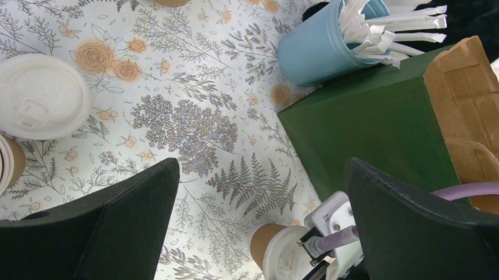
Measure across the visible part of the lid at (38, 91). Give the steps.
Physical span ≈ 9.2 cm
Edges: (38, 54), (38, 139)
Span in pixels = 139 - 54 = 85 px
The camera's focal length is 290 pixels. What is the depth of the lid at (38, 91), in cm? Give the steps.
Distance = focal length · physical span / span in pixels = 290 · 9.2 / 85 = 31.4 cm
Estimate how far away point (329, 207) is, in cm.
23.1
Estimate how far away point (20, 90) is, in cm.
30.0
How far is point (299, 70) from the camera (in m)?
0.458
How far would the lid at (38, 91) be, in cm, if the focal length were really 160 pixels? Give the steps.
Distance = focal length · physical span / span in pixels = 160 · 9.2 / 85 = 17.3 cm
